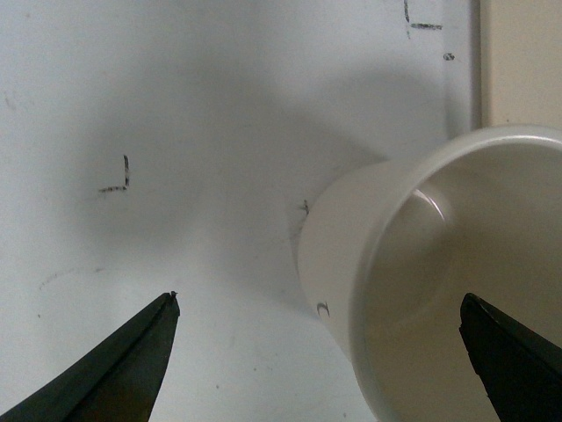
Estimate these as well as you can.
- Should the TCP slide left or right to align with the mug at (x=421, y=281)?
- Right.
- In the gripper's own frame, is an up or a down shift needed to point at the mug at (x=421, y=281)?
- Down.
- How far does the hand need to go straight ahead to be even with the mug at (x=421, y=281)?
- Roughly 5.9 cm.
